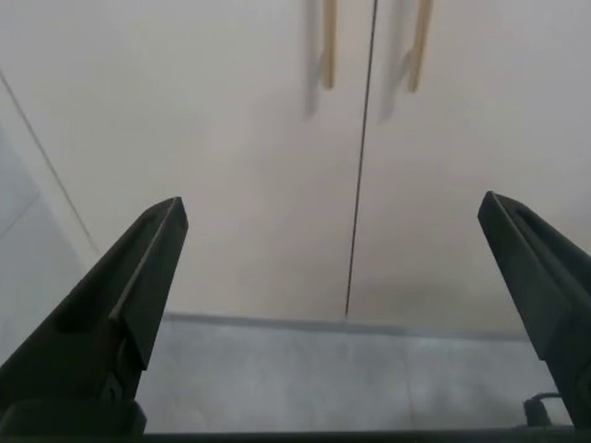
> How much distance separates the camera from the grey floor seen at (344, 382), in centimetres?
Maybe 74.2cm.
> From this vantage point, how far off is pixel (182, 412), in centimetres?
Maybe 69.6cm.
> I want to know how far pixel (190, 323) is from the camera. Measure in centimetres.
83.6cm from the camera.
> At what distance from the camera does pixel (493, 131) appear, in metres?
Roughly 0.420m.
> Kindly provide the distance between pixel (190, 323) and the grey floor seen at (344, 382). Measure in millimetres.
The distance is about 337mm.
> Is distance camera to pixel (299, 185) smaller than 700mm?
Yes.
